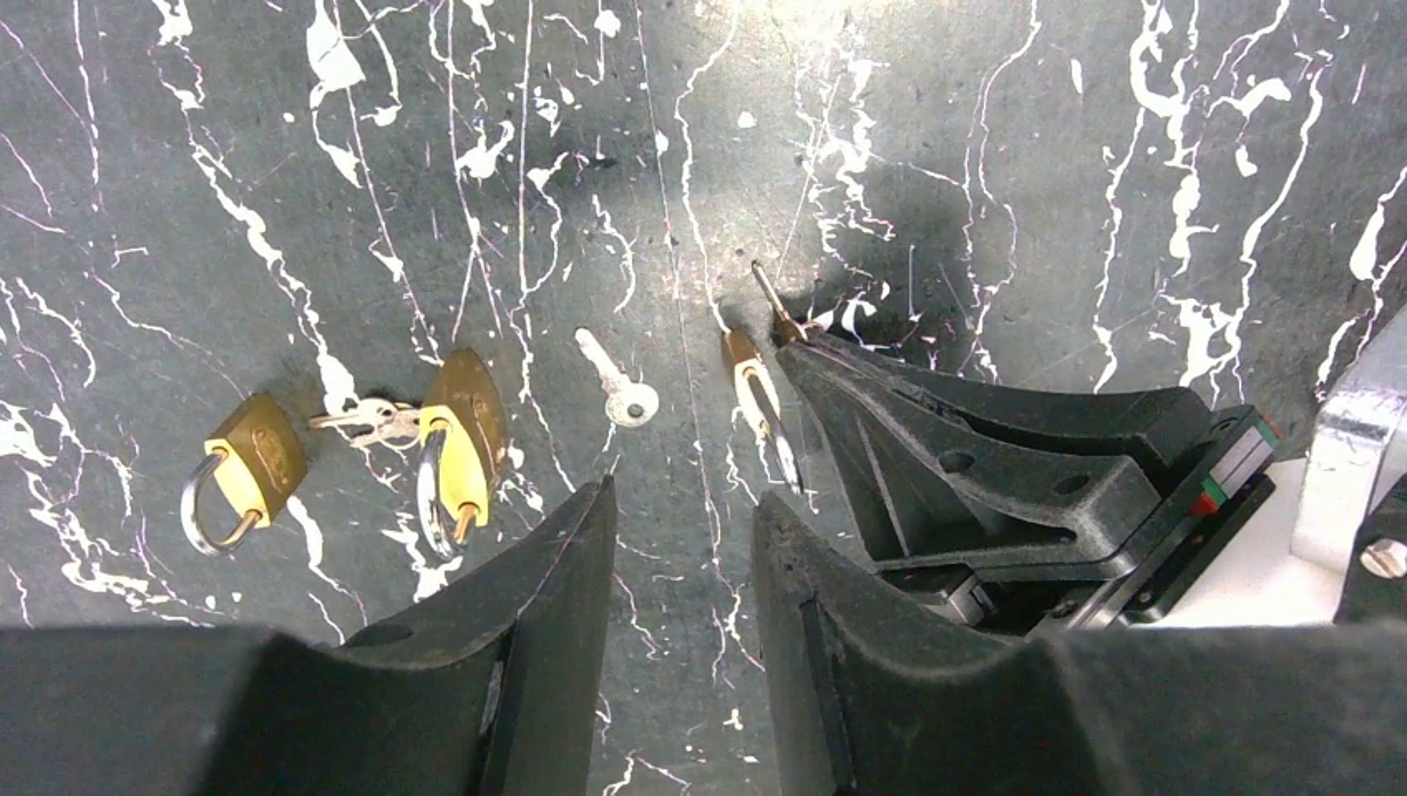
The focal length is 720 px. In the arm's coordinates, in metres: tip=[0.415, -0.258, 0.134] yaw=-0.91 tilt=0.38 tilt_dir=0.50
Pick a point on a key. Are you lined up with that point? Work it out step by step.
Key: at (632, 398)
Where the gripper would land: (662, 300)
Offset right in the image ≈ -0.012 m
Offset up in the image ≈ -0.039 m
Image right, in the arm's axes = (cos(yaw), sin(yaw)) = (cos(-0.91), sin(-0.91)) = (0.614, -0.790)
Image up, in the arm's axes = (-sin(yaw), cos(yaw)) = (0.790, 0.614)
Move = offset right × image right + offset up × image up = -0.012 × (0.614, -0.790) + (-0.039) × (0.790, 0.614) = (-0.038, -0.014) m
New position = tip + move = (0.415, -0.258) + (-0.038, -0.014) = (0.377, -0.272) m
Length of the move = √((-0.038)² + (-0.014)²) = 0.040 m
Lined up (within 0.02 m)? 0.040 ≥ 0.02, so no
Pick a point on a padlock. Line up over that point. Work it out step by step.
Padlock: at (256, 463)
Where the gripper would land: (662, 300)
Offset right in the image ≈ -0.140 m
Offset up in the image ≈ -0.046 m
Image right, in the arm's axes = (cos(yaw), sin(yaw)) = (cos(-0.91), sin(-0.91)) = (0.614, -0.790)
Image up, in the arm's axes = (-sin(yaw), cos(yaw)) = (0.790, 0.614)
Move = offset right × image right + offset up × image up = -0.140 × (0.614, -0.790) + (-0.046) × (0.790, 0.614) = (-0.122, 0.082) m
New position = tip + move = (0.415, -0.258) + (-0.122, 0.082) = (0.293, -0.176) m
Length of the move = √((-0.122)² + 0.082²) = 0.147 m
Lined up to begin with (within 0.02 m)? 0.147 ≥ 0.02, so no
